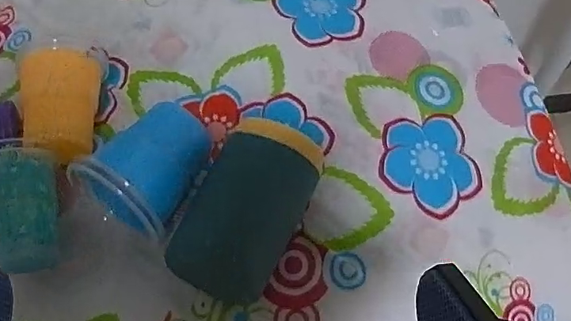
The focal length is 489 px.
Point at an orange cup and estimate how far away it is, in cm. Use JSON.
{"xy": [56, 102], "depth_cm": 34.2}
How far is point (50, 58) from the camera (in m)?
0.346
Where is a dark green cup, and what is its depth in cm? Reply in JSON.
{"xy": [238, 221], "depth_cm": 27.9}
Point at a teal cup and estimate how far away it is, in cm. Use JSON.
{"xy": [17, 209], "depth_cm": 29.7}
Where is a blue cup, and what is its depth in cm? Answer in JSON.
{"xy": [140, 170], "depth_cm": 29.4}
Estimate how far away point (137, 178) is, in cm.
29.1
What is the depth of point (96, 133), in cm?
38.9
